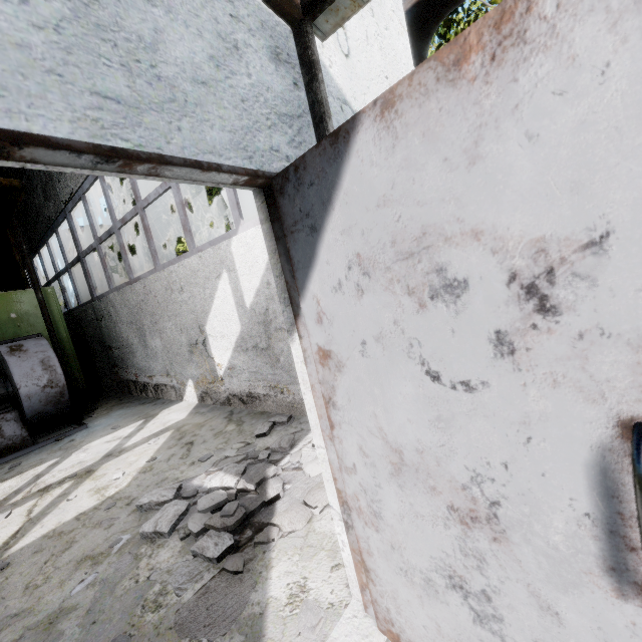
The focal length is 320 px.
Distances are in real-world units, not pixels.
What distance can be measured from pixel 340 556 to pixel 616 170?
7.64 feet

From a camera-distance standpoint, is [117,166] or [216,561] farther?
[216,561]

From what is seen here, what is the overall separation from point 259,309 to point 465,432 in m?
3.77

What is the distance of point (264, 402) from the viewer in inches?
193

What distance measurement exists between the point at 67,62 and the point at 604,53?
1.19 metres

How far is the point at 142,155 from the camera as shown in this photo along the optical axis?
3.10 feet

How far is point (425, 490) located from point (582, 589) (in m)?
0.43

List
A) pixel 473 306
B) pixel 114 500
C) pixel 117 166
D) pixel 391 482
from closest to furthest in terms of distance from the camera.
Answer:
pixel 473 306, pixel 117 166, pixel 391 482, pixel 114 500

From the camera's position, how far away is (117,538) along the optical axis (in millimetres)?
2715

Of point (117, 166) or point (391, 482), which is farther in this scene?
point (391, 482)

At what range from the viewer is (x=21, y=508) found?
3.66 m

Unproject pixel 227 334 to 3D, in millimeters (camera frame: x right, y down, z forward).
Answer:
(-1484, 214, 5078)

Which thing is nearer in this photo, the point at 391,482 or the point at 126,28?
the point at 126,28

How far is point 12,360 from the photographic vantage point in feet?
18.3

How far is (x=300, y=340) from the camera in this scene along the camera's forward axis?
59.0 inches

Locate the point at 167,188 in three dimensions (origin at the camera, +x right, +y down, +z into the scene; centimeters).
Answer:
(-251, -217, 523)

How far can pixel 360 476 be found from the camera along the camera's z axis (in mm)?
1375

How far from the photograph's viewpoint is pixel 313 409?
5.24ft

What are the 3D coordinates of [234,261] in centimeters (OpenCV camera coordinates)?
(-123, -85, 455)

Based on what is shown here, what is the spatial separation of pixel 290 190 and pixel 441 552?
56.7 inches

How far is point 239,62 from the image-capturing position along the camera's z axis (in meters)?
1.26

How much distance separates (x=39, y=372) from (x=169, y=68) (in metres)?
6.73

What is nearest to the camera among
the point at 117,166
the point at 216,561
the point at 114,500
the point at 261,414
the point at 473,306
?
the point at 473,306
